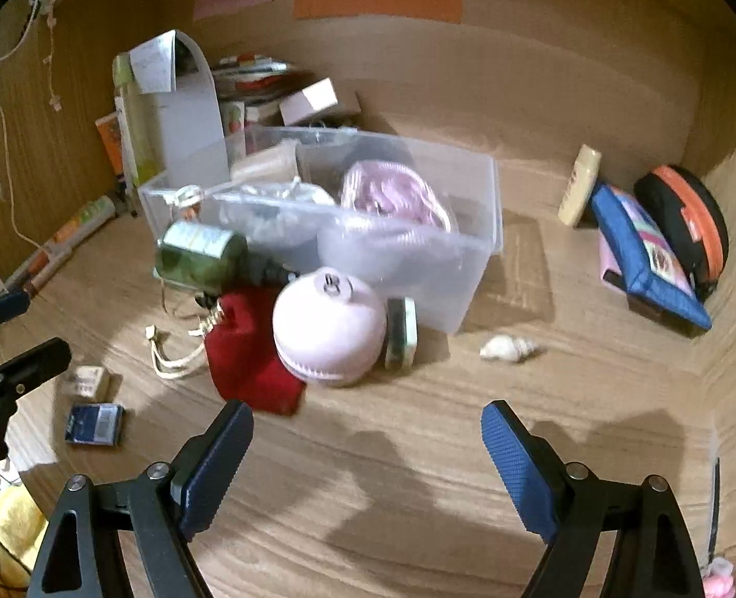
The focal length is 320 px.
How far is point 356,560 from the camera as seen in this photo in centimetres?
10.5

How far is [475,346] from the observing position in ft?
0.643

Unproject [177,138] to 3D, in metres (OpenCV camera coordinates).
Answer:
(-0.240, -0.209, 0.319)

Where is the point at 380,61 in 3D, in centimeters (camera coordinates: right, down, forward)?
(1.6, -29.1, 31.4)

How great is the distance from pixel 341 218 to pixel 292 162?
12.7 cm

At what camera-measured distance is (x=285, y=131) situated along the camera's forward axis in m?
0.295

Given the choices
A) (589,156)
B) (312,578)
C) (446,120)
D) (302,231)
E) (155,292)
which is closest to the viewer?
(312,578)

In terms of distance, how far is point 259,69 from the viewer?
11.28 inches

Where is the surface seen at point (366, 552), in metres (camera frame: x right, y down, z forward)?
(-0.001, 0.110, 0.108)

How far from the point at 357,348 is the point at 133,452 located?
0.143 m

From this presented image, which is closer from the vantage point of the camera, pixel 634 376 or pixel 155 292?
pixel 634 376

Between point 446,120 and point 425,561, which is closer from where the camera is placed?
point 425,561

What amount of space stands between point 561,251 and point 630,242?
0.273ft

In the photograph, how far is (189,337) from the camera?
0.630 ft

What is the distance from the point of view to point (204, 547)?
0.101 m

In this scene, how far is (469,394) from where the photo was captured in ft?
0.560

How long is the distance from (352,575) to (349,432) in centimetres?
7.3

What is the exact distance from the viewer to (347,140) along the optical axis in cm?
28.7

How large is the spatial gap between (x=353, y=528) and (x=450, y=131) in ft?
1.327

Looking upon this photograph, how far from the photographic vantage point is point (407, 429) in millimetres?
155

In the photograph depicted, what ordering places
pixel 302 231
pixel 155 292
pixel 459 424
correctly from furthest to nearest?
pixel 155 292 → pixel 302 231 → pixel 459 424

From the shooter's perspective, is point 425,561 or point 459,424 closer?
point 425,561

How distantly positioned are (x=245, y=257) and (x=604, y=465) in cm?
25.2
